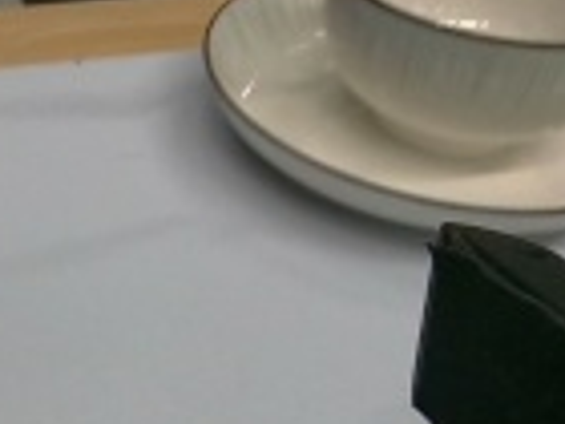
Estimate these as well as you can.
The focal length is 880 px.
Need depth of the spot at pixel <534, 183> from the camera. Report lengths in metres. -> About 0.355 m.
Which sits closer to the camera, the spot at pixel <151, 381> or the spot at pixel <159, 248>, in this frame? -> The spot at pixel <151, 381>.
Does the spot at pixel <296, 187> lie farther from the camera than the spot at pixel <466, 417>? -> Yes.
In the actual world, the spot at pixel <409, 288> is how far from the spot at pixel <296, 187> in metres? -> About 0.062 m.
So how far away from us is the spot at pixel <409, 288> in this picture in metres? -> About 0.313 m.
